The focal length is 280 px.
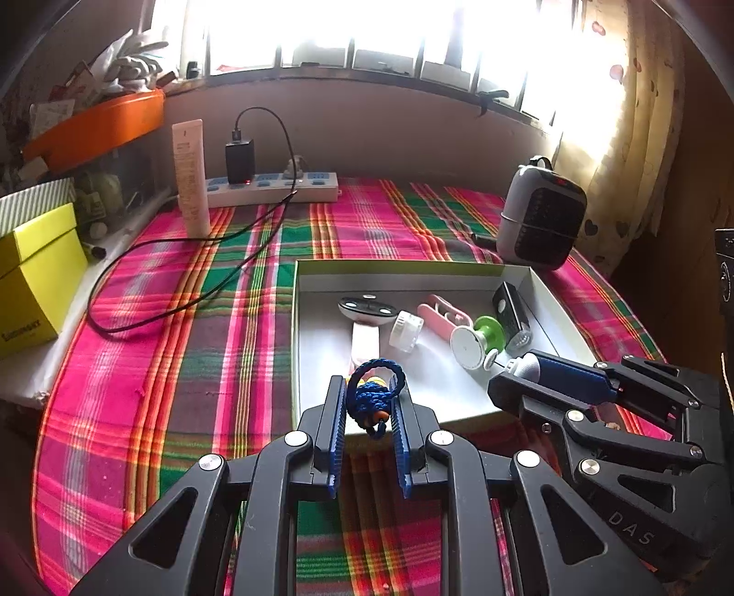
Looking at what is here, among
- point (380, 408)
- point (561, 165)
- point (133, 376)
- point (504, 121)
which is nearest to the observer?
point (380, 408)

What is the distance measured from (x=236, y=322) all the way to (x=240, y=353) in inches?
1.23

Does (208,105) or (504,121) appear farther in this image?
(504,121)

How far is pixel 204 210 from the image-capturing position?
0.923ft

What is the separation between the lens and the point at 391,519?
12.7cm

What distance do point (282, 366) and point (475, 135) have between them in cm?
61.6

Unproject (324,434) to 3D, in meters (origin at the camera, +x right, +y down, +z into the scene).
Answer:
(-0.013, 0.038, 0.081)

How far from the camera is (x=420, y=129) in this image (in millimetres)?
489

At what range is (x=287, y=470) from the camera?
0.065 metres

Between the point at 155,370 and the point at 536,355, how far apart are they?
0.255 meters

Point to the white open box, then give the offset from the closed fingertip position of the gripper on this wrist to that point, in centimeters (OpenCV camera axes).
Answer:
(542, 294), offset (17.9, -5.2, 11.9)

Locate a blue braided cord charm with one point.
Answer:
(373, 399)

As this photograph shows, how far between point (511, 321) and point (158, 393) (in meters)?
0.285

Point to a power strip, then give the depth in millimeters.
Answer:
(275, 188), 367 millimeters

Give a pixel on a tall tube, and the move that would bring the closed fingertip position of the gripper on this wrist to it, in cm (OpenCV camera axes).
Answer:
(191, 179), offset (-19.6, -18.2, 11.6)

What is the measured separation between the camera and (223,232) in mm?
312

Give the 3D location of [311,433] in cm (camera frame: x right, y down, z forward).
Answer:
(-1.8, 3.8, 8.2)

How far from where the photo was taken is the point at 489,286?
0.908 ft

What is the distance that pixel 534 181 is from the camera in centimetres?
25.7

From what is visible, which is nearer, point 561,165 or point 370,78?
point 370,78

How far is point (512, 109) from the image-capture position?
0.481m
